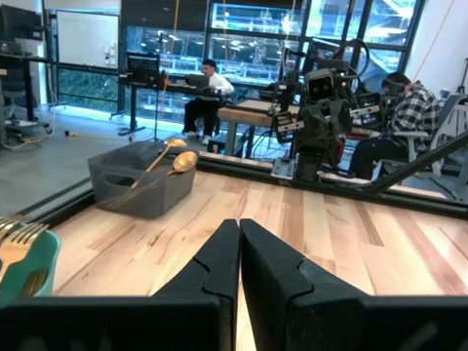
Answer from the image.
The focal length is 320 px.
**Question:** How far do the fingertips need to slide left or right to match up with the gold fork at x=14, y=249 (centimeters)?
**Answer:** left by 18.0

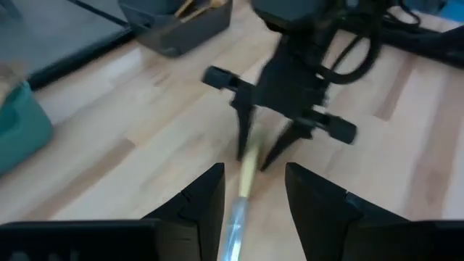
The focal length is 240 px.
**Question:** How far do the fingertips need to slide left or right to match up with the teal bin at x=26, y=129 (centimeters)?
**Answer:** left by 26.5

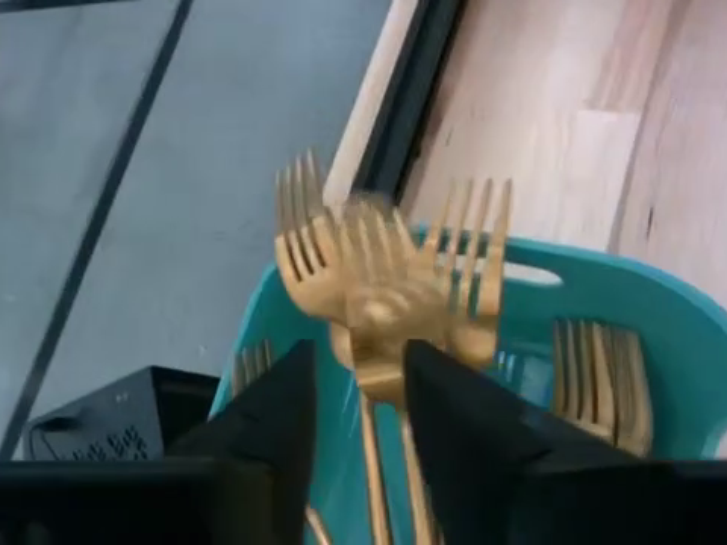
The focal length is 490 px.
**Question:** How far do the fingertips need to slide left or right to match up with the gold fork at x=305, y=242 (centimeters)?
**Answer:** left by 1.3

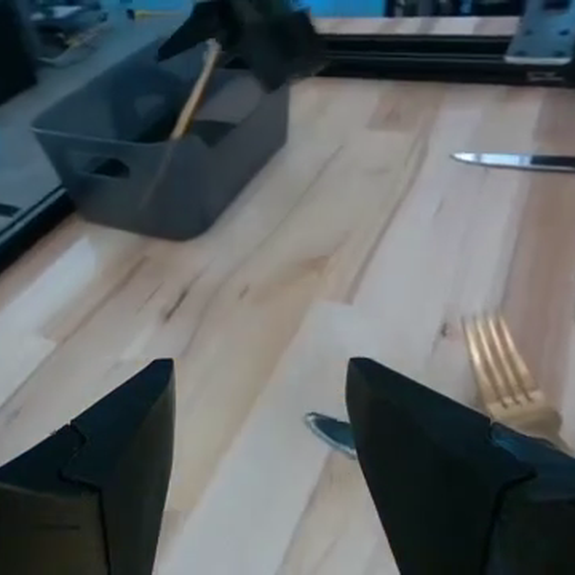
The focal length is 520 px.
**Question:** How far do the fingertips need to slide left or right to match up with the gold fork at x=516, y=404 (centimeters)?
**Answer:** right by 12.9

